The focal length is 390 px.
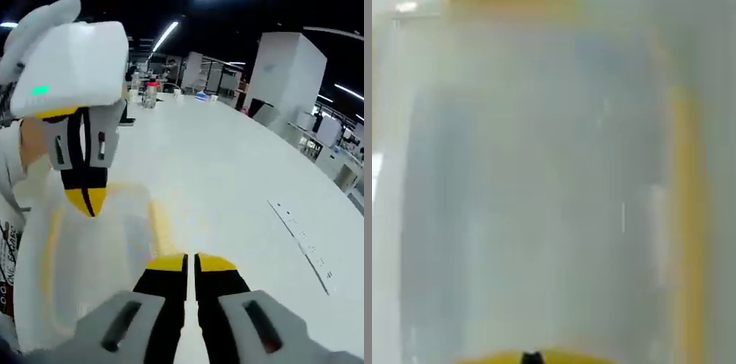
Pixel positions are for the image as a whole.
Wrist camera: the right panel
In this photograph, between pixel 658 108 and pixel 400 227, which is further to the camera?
pixel 658 108

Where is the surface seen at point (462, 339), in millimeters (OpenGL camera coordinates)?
(-51, -90, -204)

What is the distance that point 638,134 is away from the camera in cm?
23.7

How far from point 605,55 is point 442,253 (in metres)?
0.16

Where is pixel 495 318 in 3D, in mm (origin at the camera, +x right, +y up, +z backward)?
(-32, -78, -208)

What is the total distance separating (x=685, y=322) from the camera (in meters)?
0.22

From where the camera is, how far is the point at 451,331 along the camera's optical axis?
204mm

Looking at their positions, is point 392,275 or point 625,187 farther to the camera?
point 625,187

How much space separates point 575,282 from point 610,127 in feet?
0.32

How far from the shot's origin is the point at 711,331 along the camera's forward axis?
0.718 ft

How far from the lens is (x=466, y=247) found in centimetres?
21.4

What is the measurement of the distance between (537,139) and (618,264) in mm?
88

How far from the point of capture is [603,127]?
0.24 meters

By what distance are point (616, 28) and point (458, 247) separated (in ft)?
0.58

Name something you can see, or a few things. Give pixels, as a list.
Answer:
- clear storage box [517,191]

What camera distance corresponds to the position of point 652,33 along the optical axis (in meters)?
0.25

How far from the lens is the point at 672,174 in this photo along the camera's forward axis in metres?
0.23
